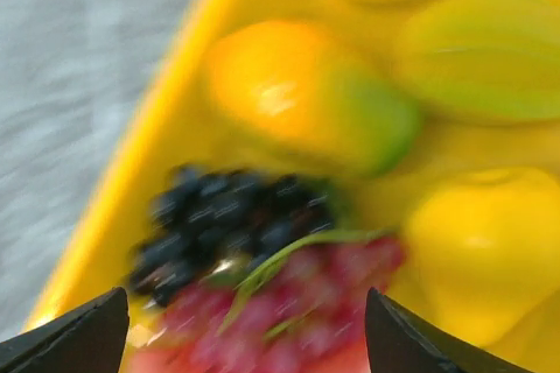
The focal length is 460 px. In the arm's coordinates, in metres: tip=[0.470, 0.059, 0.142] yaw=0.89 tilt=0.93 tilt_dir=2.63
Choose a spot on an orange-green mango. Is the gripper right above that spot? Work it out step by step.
Orange-green mango: at (299, 91)
Where the gripper would land: (284, 290)
Error right in the image ≈ 0.009 m
Error up in the image ≈ 0.092 m
Image right, in the arm's axes = (cos(yaw), sin(yaw)) = (cos(0.89), sin(0.89)) = (0.629, 0.777)
Image up, in the arm's axes = (-sin(yaw), cos(yaw)) = (-0.777, 0.629)
Move = error right × image right + error up × image up = 0.009 × (0.629, 0.777) + 0.092 × (-0.777, 0.629) = (-0.066, 0.065) m
New position = tip + move = (0.470, 0.059) + (-0.066, 0.065) = (0.404, 0.124) m
Distance to move = √((-0.066)² + 0.065²) = 0.093 m
Lined up (within 0.02 m)? 0.093 ≥ 0.02, so no
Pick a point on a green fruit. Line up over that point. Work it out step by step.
Green fruit: at (501, 57)
Where the gripper would land: (284, 290)
Error right in the image ≈ 0.100 m
Error up in the image ≈ 0.108 m
Image right, in the arm's axes = (cos(yaw), sin(yaw)) = (cos(0.89), sin(0.89)) = (0.629, 0.777)
Image up, in the arm's axes = (-sin(yaw), cos(yaw)) = (-0.777, 0.629)
Move = error right × image right + error up × image up = 0.100 × (0.629, 0.777) + 0.108 × (-0.777, 0.629) = (-0.021, 0.146) m
New position = tip + move = (0.470, 0.059) + (-0.021, 0.146) = (0.449, 0.205) m
Distance to move = √((-0.021)² + 0.146²) = 0.148 m
Lined up to begin with (within 0.02 m)? 0.148 ≥ 0.02, so no
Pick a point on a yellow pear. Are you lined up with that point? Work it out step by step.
Yellow pear: at (497, 248)
Where the gripper would land: (284, 290)
Error right in the image ≈ 0.095 m
Error up in the image ≈ 0.019 m
Image right, in the arm's axes = (cos(yaw), sin(yaw)) = (cos(0.89), sin(0.89)) = (0.629, 0.777)
Image up, in the arm's axes = (-sin(yaw), cos(yaw)) = (-0.777, 0.629)
Move = error right × image right + error up × image up = 0.095 × (0.629, 0.777) + 0.019 × (-0.777, 0.629) = (0.045, 0.086) m
New position = tip + move = (0.470, 0.059) + (0.045, 0.086) = (0.515, 0.145) m
Distance to move = √(0.045² + 0.086²) = 0.097 m
Lined up (within 0.02 m)? 0.097 ≥ 0.02, so no
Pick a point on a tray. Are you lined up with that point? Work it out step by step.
Tray: at (158, 145)
Where the gripper would land: (284, 290)
Error right in the image ≈ -0.064 m
Error up in the image ≈ 0.073 m
Image right, in the arm's axes = (cos(yaw), sin(yaw)) = (cos(0.89), sin(0.89)) = (0.629, 0.777)
Image up, in the arm's axes = (-sin(yaw), cos(yaw)) = (-0.777, 0.629)
Move = error right × image right + error up × image up = -0.064 × (0.629, 0.777) + 0.073 × (-0.777, 0.629) = (-0.097, -0.004) m
New position = tip + move = (0.470, 0.059) + (-0.097, -0.004) = (0.373, 0.055) m
Distance to move = √((-0.097)² + (-0.004)²) = 0.097 m
Lined up (within 0.02 m)? 0.097 ≥ 0.02, so no
